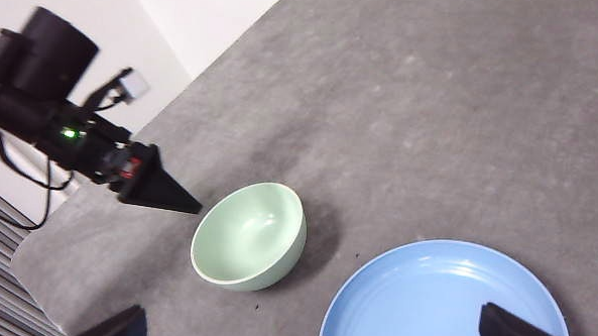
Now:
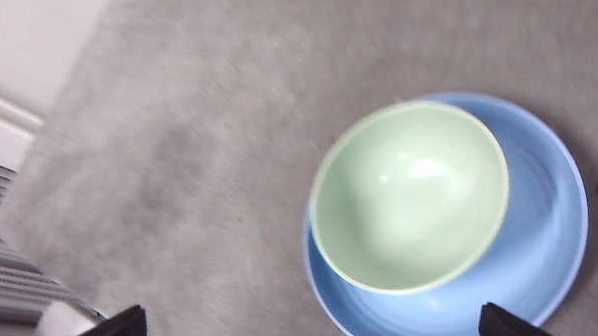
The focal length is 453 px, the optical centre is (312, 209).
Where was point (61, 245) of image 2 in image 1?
[73, 293]
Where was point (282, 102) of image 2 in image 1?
[317, 213]
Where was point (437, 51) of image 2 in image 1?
[457, 205]
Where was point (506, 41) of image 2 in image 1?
[515, 211]
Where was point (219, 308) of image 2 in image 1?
out of view
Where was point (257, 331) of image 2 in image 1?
out of view
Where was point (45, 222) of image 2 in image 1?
[64, 268]
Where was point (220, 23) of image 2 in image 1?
[275, 137]
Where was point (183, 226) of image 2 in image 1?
[200, 301]
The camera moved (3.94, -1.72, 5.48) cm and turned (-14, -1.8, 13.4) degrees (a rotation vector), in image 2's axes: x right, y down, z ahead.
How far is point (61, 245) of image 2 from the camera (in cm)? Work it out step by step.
Match in image 1: (73, 293)
Lens distortion: small
With the camera's turn undone = (73, 293) rotated by (14, 1.8, -13.4) degrees = (109, 231)
Shift in x = 109 - 61 = 48 px
Pixels from centre = 109 - 312 = -203 px
Depth = (focal length × move right - pixels from centre × move ahead) / shift = (453 × 3.94 - (-203) × 5.48) / 48 = (1784.82 - (-1112.44)) / 48 = 2897.26 / 48 = 60.4 cm
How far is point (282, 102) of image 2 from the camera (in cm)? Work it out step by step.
Match in image 1: (317, 213)
Lens distortion: small
With the camera's turn undone = (317, 213) rotated by (14, 1.8, -13.4) degrees = (319, 98)
Shift in x = 319 - 282 = 37 px
Pixels from centre = 319 - 312 = 7 px
Depth = (focal length × move right - pixels from centre × move ahead) / shift = (453 × 3.94 - 7 × 5.48) / 37 = (1784.82 - 38.36) / 37 = 1746.46 / 37 = 47.2 cm
